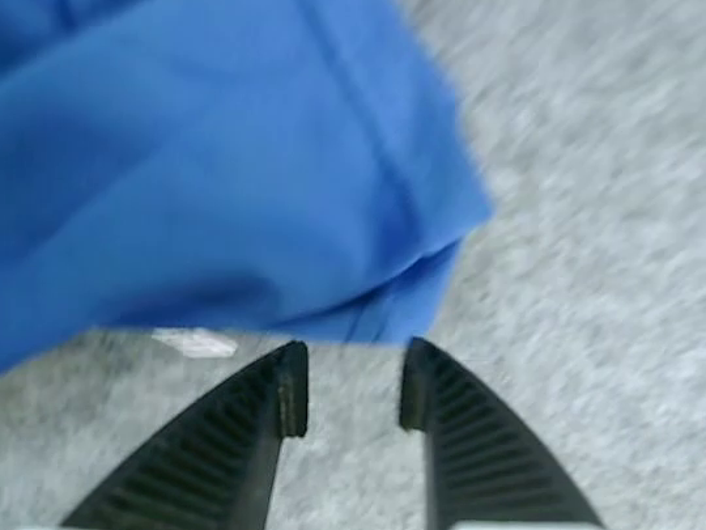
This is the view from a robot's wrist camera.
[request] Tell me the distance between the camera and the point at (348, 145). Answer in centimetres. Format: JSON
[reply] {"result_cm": 13.6}
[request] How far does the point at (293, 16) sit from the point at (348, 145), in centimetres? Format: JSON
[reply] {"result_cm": 3.0}
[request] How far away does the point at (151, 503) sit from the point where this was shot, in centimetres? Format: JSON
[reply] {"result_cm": 8.5}
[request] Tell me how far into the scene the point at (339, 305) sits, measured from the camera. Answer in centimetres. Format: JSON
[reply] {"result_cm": 14.7}
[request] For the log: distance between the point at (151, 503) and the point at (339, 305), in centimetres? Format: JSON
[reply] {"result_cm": 7.1}
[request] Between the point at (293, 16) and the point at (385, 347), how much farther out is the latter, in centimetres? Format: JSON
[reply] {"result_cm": 2.4}
